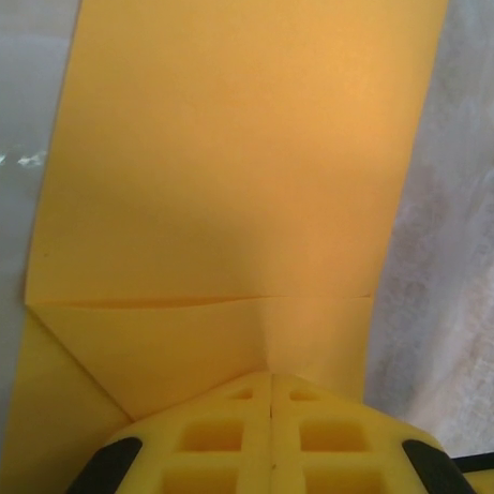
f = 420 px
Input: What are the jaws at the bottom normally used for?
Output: They are used for gripping and picking up objects.
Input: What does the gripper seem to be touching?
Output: The folded yellow-orange sheet
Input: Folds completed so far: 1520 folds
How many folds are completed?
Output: 1520 folds
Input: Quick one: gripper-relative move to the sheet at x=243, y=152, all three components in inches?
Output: left: 0.2, up: 2.1, forward: 0.3
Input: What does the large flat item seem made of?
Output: Paper or thin card
